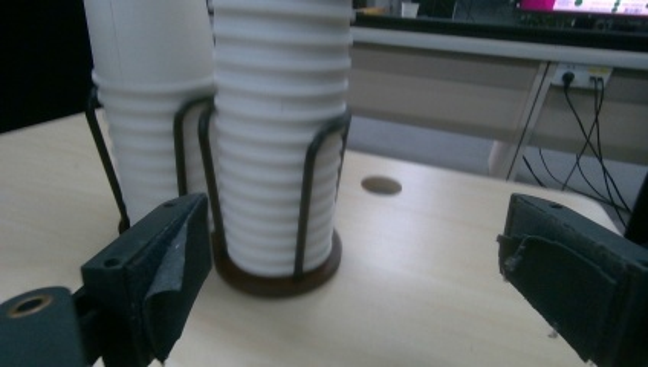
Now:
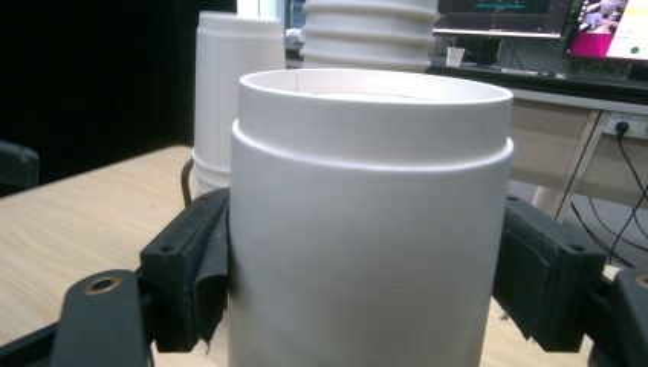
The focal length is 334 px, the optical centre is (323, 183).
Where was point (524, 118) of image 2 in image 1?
[479, 73]
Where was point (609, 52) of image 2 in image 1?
[555, 5]
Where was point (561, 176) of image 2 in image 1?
[514, 130]
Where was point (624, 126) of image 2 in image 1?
[569, 76]
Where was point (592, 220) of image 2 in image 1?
[542, 172]
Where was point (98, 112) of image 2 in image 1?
[22, 84]
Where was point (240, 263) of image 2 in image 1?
moved
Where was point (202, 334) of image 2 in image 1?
on the gripper
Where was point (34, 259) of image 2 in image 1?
out of view
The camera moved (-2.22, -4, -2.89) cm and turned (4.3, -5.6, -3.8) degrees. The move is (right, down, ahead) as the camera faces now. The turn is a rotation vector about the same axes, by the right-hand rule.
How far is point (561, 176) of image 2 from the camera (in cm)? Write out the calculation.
Same point in image 1: (514, 130)
Lens distortion: small
Corrected for the turn = (514, 130) rotated by (-4.3, 5.6, 3.8) degrees = (561, 167)
Parallax in y = 167 − 176 = -9 px, too small to triangulate
Depth by eye ≈ 138.1 cm
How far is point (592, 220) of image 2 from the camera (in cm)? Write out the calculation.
Same point in image 1: (542, 172)
Lens distortion: small
Corrected for the turn = (542, 172) rotated by (-4.3, 5.6, 3.8) degrees = (592, 214)
Parallax in y = 214 − 220 = -6 px, too small to triangulate
Depth by eye ≈ 161.0 cm
